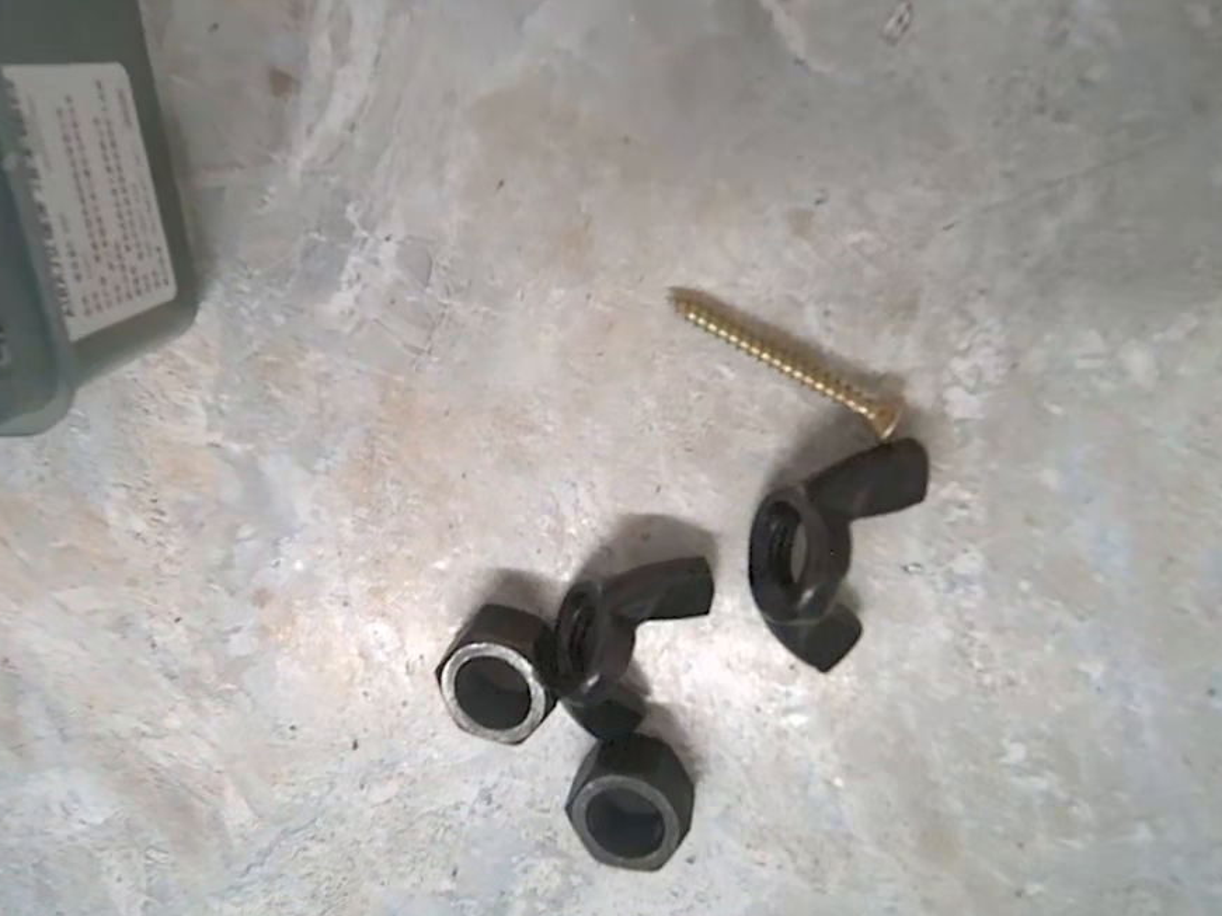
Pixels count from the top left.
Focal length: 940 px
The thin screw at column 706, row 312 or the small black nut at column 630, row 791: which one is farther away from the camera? The small black nut.
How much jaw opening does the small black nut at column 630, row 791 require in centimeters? Approx. 2.2 cm.
